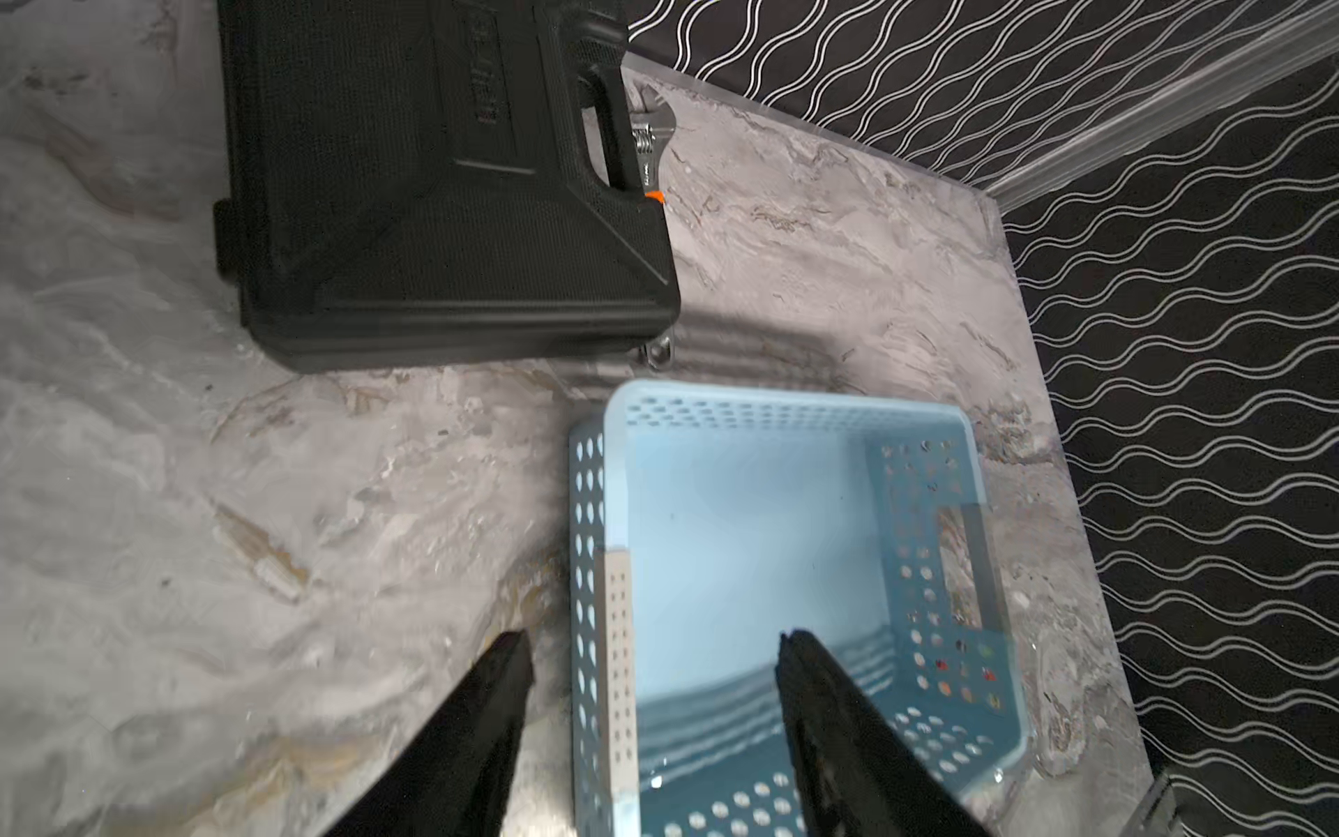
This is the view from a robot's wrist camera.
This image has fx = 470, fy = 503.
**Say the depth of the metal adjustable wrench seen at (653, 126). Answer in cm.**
33.8

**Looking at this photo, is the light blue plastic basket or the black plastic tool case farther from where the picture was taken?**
light blue plastic basket

